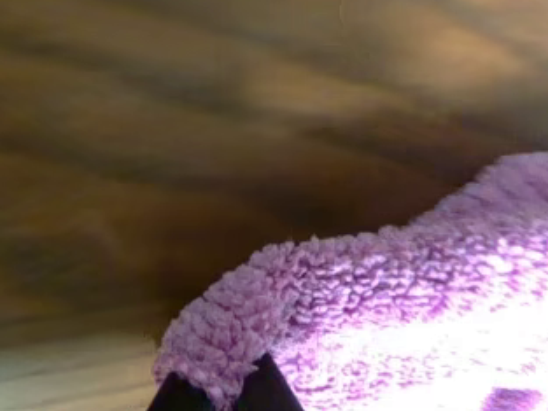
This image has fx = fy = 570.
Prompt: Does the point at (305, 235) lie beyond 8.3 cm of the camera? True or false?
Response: True.

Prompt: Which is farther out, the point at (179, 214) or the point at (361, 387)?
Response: the point at (361, 387)

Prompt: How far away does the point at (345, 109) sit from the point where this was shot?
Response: 10.5 cm.

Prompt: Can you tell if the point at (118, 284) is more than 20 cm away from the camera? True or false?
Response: False.

